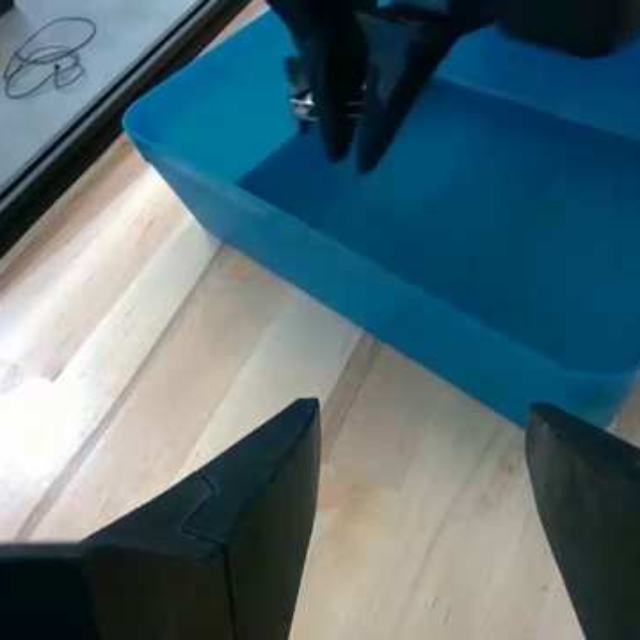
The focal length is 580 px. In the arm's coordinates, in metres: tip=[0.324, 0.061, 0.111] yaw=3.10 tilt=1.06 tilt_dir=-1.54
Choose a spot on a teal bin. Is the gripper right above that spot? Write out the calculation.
Teal bin: at (518, 249)
Going straight down, the gripper lands at: (448, 591)
Offset right in the picture ≈ 0.045 m
Offset up in the picture ≈ 0.142 m
Picture right, in the arm's axes = (cos(yaw), sin(yaw)) = (cos(3.10), sin(3.10)) = (-0.999, 0.042)
Picture up, in the arm's axes = (-sin(yaw), cos(yaw)) = (-0.042, -0.999)
Move = offset right * picture right + offset up * picture up = 0.045 * (-0.999, 0.042) + 0.142 * (-0.042, -0.999) = (-0.051, -0.140) m
Target = tip + move = (0.324, 0.061) + (-0.051, -0.140) = (0.273, -0.079) m
Distance to move = sqrt((-0.051)^2 + (-0.140)^2) = 0.149 m
Lined up (within 0.02 m)? 0.149 >= 0.02, so no
